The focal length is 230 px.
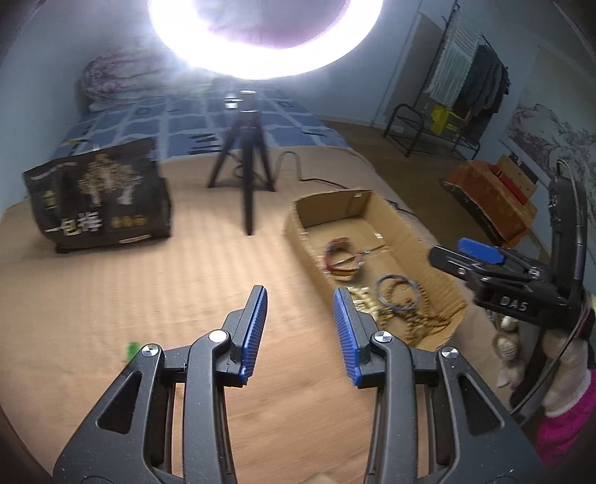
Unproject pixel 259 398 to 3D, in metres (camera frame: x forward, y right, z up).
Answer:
(0.190, -0.041, -0.168)

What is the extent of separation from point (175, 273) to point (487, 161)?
3364mm

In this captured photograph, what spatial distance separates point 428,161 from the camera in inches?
68.09

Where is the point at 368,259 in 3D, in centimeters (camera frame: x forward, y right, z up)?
(34.5, 10.8, -3.8)

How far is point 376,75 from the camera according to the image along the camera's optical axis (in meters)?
1.51

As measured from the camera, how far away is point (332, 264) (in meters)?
0.32

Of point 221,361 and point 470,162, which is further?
point 470,162

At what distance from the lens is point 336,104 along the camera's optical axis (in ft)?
5.39

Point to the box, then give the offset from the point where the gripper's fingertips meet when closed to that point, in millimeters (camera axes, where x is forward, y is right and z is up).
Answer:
(391, 223), offset (227, 153, 53)

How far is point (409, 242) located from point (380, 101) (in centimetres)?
194.2

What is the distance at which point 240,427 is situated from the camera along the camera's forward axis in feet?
0.53

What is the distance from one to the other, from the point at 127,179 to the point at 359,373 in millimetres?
296

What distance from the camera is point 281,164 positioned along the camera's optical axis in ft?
1.58

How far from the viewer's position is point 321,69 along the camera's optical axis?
4.437ft

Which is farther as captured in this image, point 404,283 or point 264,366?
point 404,283

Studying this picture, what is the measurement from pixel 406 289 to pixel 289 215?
209mm

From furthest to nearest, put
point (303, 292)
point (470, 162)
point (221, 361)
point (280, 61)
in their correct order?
point (470, 162), point (303, 292), point (280, 61), point (221, 361)

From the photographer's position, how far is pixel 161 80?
2.137ft
